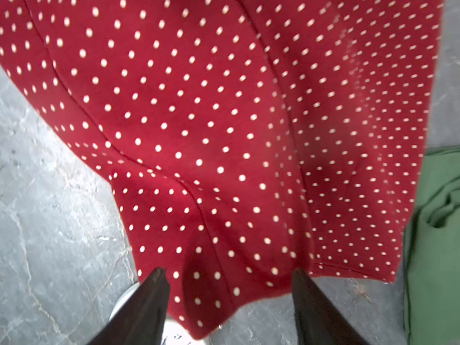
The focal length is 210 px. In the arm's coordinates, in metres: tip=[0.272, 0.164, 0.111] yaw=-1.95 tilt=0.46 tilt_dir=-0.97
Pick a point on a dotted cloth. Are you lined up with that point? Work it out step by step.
Dotted cloth: at (237, 92)
Where the gripper would land: (213, 231)
Gap right in the image ≈ 0.016 m
Gap up in the image ≈ 0.089 m
Image right, in the arm's axes = (cos(yaw), sin(yaw)) = (cos(-1.95), sin(-1.95)) = (-0.370, -0.929)
Image up, in the arm's axes = (-sin(yaw), cos(yaw)) = (0.929, -0.370)
Move = gap right × image right + gap up × image up = 0.016 × (-0.370, -0.929) + 0.089 × (0.929, -0.370) = (0.077, -0.048) m
Goal = tip + move = (0.272, 0.164) + (0.077, -0.048) = (0.349, 0.116) m
Length of the move = √(0.077² + (-0.048)²) = 0.091 m
Lined up (within 0.02 m)? 0.091 ≥ 0.02, so no
